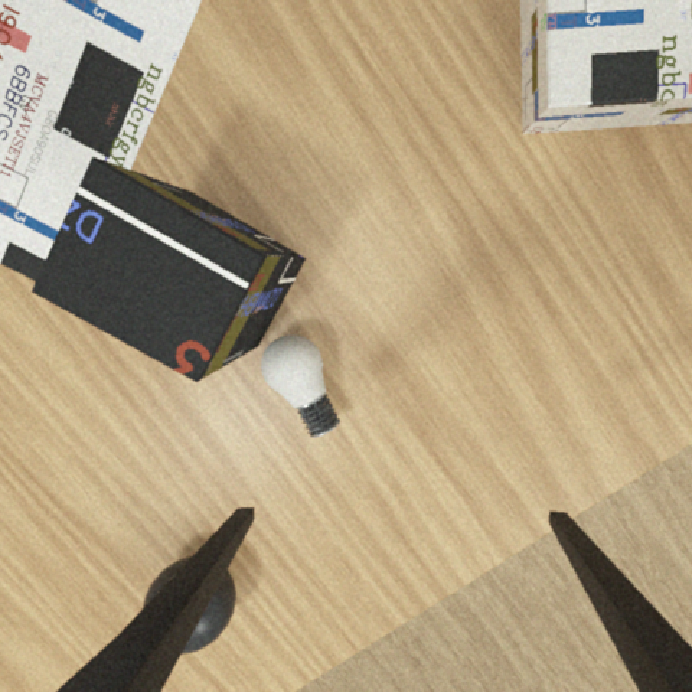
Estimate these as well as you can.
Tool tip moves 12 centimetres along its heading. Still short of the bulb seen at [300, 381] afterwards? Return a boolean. false
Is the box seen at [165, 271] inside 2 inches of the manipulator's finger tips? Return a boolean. false
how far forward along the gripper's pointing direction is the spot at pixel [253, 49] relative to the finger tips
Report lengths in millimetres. approximately 83 millimetres
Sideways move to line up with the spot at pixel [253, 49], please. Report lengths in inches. 2.6 inches left
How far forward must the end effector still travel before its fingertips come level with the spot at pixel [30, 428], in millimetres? approximately 84 millimetres
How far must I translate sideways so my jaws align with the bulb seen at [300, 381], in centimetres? 4.5 centimetres left
